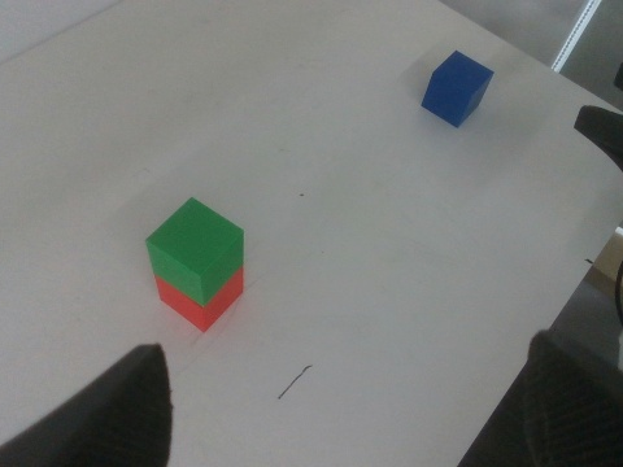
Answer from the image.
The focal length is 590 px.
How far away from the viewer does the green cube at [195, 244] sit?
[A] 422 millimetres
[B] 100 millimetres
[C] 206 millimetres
A

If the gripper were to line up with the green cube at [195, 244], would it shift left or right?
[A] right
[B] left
B

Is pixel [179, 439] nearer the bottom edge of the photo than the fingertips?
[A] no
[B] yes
B

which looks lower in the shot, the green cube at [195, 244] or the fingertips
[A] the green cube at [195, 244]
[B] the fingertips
B

